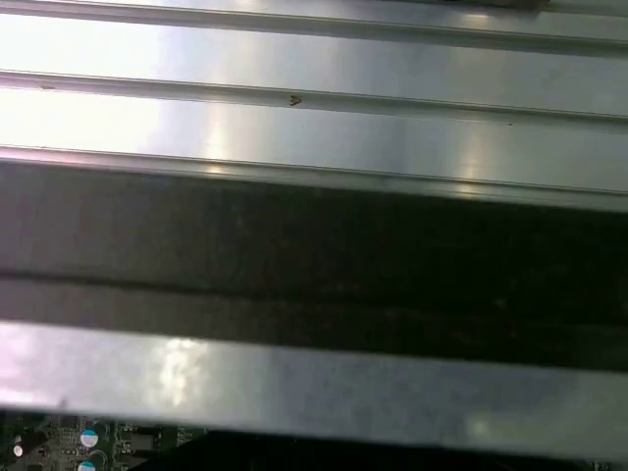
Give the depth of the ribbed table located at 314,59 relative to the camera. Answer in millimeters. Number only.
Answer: 206
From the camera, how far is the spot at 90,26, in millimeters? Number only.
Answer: 207
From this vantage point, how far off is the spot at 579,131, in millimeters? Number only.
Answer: 207
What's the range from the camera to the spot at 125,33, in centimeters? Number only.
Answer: 20.7
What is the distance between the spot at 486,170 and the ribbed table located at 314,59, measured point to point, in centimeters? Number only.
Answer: 11.0
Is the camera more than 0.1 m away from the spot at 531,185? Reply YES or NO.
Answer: YES
